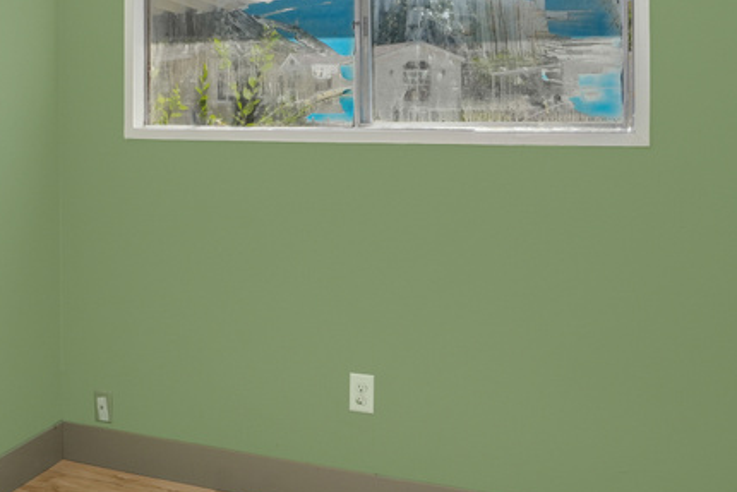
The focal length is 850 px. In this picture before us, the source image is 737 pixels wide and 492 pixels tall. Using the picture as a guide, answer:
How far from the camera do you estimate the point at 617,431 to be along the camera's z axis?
286 cm

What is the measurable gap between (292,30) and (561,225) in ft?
3.77

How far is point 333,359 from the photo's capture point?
9.96ft

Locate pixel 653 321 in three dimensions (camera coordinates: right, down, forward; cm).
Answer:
(82, 20, 278)

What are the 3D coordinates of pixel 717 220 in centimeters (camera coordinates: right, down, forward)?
(98, -9, 270)

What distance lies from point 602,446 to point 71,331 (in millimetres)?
1910

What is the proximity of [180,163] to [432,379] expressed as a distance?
1152 millimetres

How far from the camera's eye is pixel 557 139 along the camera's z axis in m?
2.77

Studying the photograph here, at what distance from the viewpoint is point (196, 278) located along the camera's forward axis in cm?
312

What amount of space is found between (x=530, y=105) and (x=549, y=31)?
0.24m

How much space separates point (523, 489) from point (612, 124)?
3.88 feet

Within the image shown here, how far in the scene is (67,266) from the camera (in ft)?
10.6

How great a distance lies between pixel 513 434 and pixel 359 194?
2.93 feet

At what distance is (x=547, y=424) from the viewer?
114 inches

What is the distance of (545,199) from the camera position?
2.80 meters

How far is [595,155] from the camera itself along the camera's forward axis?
9.03 feet

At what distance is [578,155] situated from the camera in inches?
109

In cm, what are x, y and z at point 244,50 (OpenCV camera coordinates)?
(-47, -74, 313)
